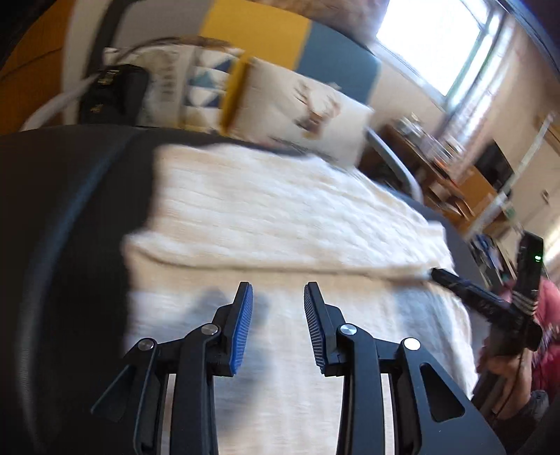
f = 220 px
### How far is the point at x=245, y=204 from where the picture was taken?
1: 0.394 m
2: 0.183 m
2

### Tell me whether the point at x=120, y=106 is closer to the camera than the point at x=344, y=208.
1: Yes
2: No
2

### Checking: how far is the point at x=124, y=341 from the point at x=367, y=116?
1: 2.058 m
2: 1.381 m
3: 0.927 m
3

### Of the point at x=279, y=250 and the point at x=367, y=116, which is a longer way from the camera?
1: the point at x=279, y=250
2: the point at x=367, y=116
2

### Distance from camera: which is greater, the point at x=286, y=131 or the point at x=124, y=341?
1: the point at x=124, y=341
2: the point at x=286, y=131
2

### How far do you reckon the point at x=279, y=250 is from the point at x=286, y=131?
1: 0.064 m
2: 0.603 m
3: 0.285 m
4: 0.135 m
2

